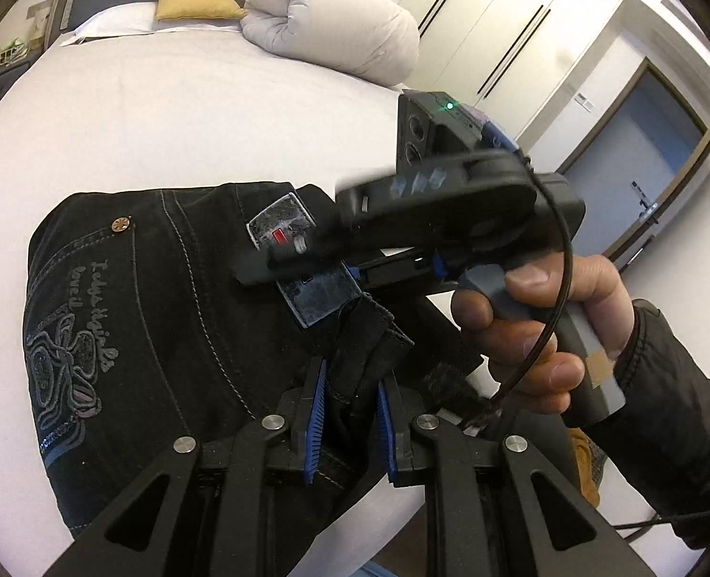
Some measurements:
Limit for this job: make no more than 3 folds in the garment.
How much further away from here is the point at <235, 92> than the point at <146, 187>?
0.191 m.
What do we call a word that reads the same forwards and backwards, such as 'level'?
A word that reads the same in both directions is called a palindrome.
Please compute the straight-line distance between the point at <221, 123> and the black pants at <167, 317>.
0.292 m.
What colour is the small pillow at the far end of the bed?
Mustard yellow
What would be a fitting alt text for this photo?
A hand holds a second gripper device over dark folded clothing on a bed while another gripper pinches the fabric.
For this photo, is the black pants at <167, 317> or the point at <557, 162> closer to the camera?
The black pants at <167, 317>.
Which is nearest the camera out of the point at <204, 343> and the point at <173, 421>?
The point at <173, 421>.
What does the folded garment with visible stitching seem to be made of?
Denim or similar fabric
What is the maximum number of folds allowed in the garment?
3 folds
